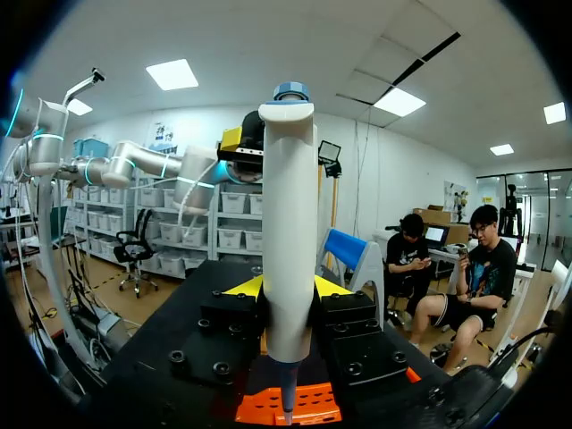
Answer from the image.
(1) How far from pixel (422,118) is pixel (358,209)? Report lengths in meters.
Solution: 1.94
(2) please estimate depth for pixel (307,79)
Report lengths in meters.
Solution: 1.91
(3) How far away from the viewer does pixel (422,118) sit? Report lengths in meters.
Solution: 2.28
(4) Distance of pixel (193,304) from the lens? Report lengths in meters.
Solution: 0.49
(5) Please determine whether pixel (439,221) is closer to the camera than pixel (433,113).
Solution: No.
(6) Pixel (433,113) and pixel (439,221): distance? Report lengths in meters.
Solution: 1.97
